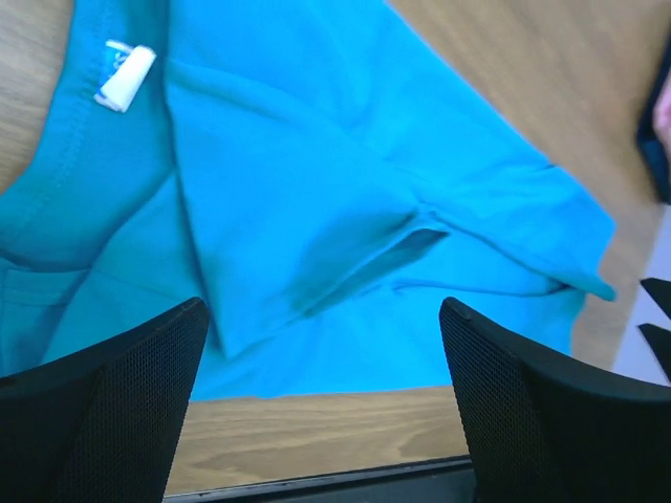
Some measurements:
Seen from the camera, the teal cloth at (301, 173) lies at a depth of 22.6 cm.
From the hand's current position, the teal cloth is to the left.
